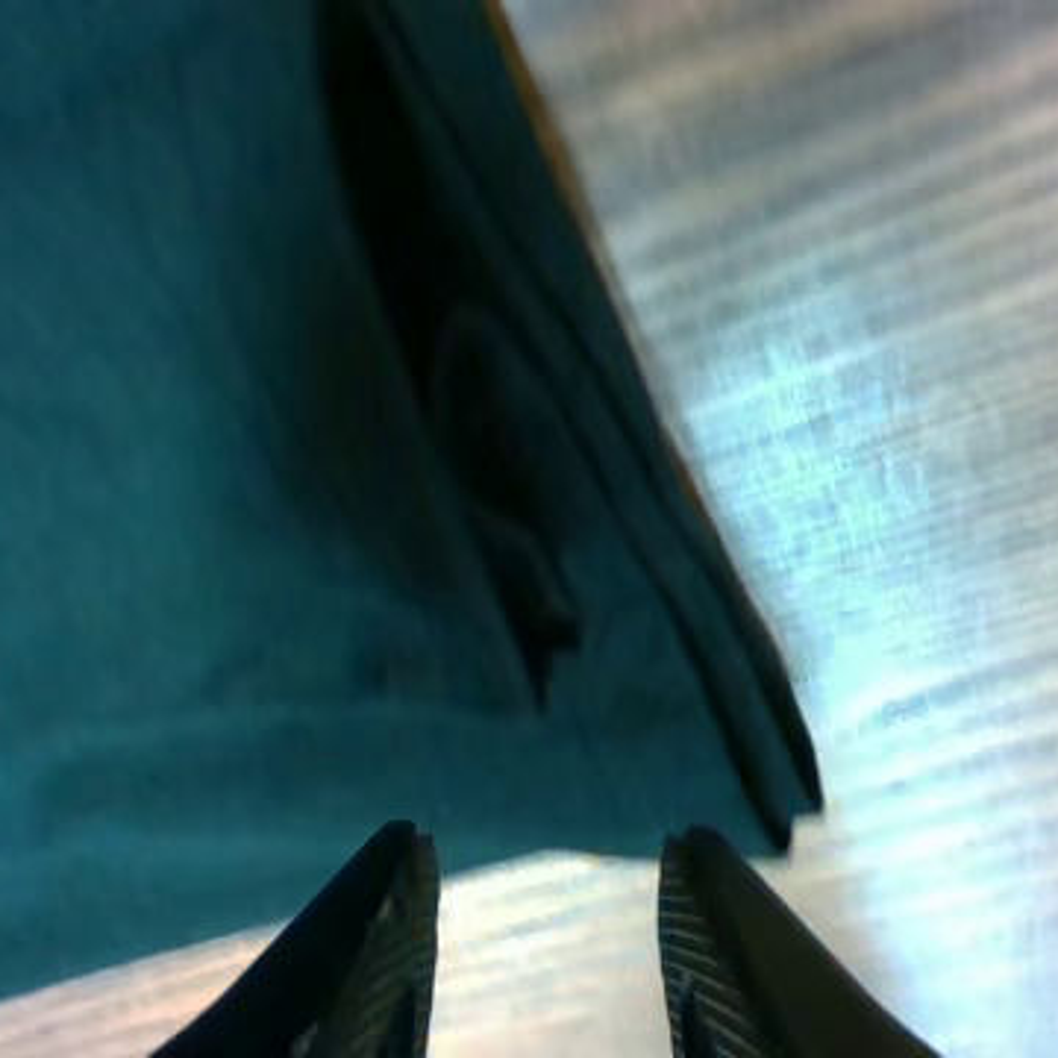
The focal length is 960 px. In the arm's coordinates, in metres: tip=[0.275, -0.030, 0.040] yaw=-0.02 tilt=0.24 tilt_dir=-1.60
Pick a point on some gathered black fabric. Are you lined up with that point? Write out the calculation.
Gathered black fabric: pixel (171, 553)
Going straight down, the gripper lands at: (546, 564)
Error right in the image: about -0.053 m
Error up in the image: about 0.000 m
Image right, in the arm's axes = (cos(yaw), sin(yaw)) = (cos(-0.02), sin(-0.02)) = (1.000, -0.020)
Image up, in the arm's axes = (-sin(yaw), cos(yaw)) = (0.020, 1.000)
Move = error right * image right + error up * image up = -0.053 * (1.000, -0.020) + 0.000 * (0.020, 1.000) = (-0.053, 0.001) m
New position = tip + move = (0.275, -0.030) + (-0.053, 0.001) = (0.222, -0.029) m
Distance to move = sqrt((-0.053)^2 + 0.001^2) = 0.053 m
Lined up (within 0.02 m)? 0.053 >= 0.02, so no
